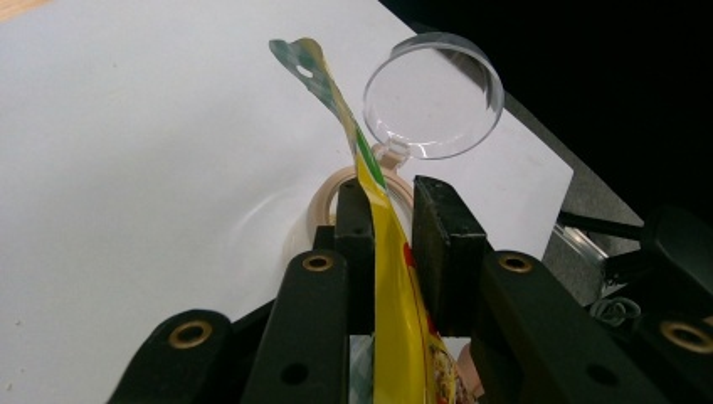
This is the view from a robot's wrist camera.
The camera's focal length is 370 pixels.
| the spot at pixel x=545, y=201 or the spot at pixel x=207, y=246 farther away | spot at pixel x=545, y=201 |
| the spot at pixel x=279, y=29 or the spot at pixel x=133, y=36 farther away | spot at pixel x=279, y=29 |
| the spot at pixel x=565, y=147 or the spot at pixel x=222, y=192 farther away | spot at pixel x=565, y=147 |
